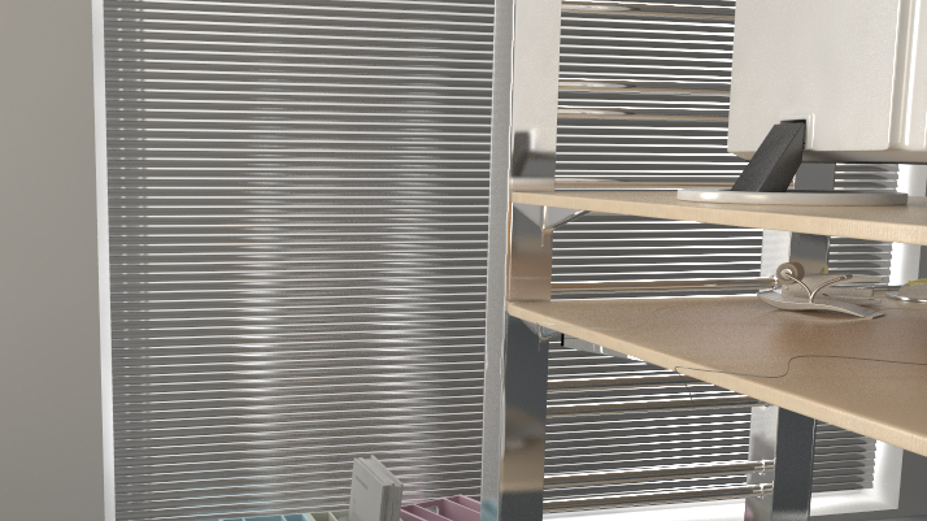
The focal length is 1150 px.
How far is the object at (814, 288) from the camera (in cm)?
157.7
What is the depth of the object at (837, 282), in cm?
166.8
